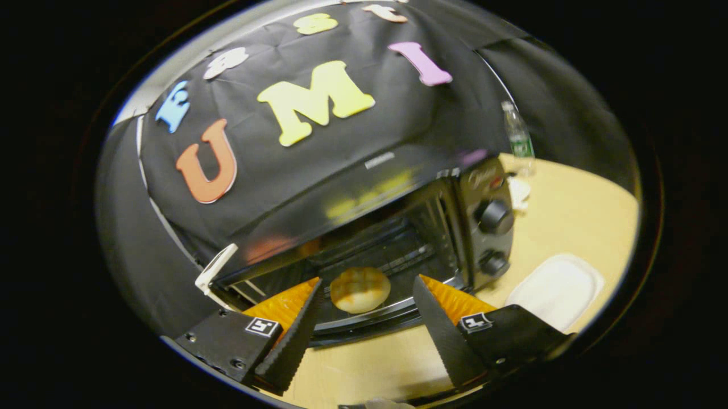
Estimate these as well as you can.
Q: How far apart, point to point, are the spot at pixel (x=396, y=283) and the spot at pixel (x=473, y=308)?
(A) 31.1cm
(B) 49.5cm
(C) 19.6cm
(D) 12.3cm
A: C
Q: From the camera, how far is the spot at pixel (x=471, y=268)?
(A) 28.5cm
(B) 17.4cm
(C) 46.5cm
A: B
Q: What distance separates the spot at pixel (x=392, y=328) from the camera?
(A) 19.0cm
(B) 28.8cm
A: A
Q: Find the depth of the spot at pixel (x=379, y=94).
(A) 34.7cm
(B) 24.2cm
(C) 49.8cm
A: C
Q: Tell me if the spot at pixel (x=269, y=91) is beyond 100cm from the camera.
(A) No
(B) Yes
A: A
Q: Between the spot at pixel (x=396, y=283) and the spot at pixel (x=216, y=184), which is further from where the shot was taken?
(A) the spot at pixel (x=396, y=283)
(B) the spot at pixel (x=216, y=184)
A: B
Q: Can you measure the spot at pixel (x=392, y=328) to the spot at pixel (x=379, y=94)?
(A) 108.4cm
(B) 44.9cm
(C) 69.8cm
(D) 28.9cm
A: C
